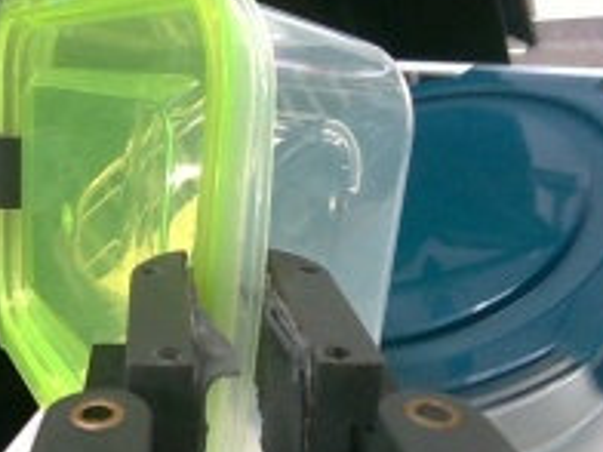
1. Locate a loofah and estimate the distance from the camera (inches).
I can't tell, because I don't see any loofah.
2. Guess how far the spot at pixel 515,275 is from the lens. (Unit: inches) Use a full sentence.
The spot at pixel 515,275 has a depth from the camera of 7.7 inches.
